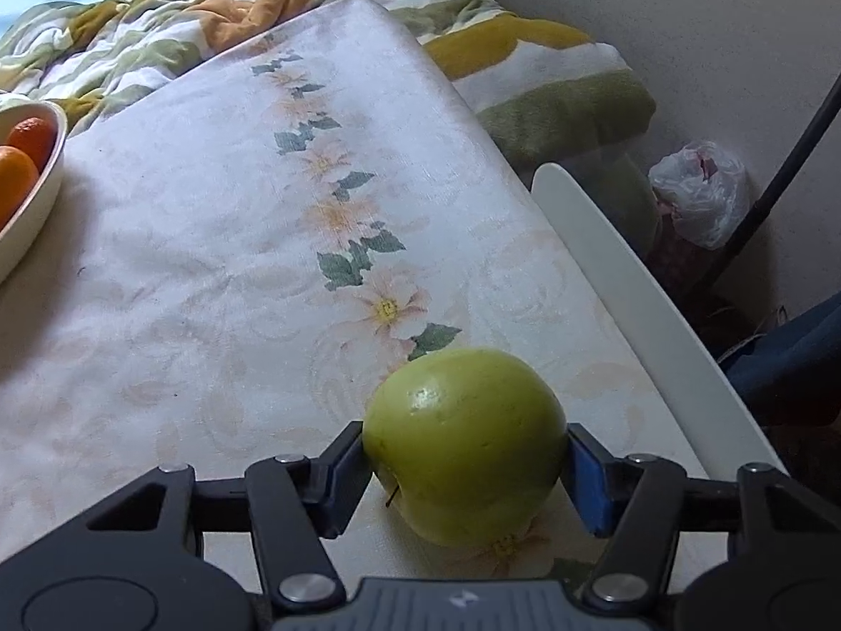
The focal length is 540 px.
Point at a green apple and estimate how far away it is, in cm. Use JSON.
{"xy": [464, 440], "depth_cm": 11.2}
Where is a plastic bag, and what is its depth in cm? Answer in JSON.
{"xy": [698, 190], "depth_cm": 64.1}
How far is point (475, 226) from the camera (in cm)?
22.1
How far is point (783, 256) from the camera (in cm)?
61.7
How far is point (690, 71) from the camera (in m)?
0.65
